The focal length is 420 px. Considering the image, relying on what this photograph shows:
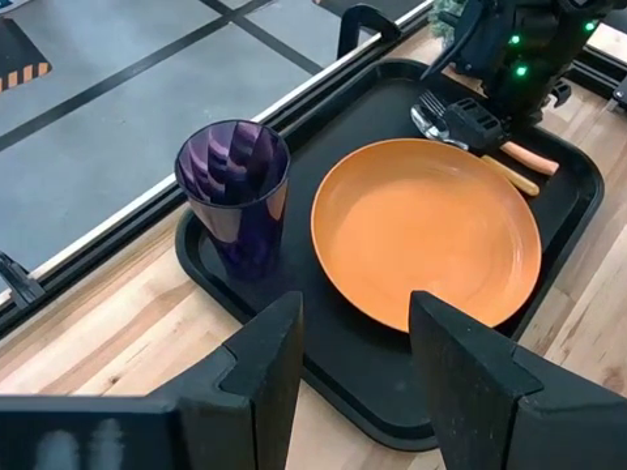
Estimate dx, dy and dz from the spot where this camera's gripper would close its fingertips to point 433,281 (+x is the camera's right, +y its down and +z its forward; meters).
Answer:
(0.119, 0.031, 0.352)

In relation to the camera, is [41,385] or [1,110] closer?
[41,385]

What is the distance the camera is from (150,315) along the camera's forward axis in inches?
17.15

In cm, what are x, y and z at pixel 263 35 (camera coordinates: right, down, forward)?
(-25.6, -102.1, 217.3)

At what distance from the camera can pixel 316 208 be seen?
0.47 metres

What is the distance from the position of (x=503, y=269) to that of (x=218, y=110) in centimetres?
164.6

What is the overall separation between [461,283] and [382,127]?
0.25 m

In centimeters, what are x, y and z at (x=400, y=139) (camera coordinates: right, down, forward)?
(10.9, -11.9, 52.5)

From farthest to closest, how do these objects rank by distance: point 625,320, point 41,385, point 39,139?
point 39,139
point 625,320
point 41,385

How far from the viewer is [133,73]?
77.75 inches

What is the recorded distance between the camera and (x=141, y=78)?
1955 millimetres

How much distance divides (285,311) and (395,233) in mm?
415

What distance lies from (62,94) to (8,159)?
0.39 meters

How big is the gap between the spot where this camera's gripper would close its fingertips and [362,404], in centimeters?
32.1

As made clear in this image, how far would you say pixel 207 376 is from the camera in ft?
0.21

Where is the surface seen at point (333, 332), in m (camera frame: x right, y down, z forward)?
(0.021, 0.100, 0.435)

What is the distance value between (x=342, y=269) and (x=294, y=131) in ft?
0.67

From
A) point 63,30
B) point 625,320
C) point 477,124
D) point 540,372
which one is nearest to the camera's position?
point 540,372

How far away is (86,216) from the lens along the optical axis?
1.55m

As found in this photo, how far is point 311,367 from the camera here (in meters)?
0.41

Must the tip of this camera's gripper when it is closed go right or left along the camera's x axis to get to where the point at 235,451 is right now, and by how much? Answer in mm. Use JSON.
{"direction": "left", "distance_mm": 22}

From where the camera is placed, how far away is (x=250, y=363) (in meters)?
0.07

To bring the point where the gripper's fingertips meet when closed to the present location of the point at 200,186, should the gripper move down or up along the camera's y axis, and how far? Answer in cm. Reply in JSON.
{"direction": "up", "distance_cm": 6.1}

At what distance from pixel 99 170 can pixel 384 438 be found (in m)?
1.64

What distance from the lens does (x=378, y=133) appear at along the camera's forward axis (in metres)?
0.58

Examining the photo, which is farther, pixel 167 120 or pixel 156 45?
pixel 156 45
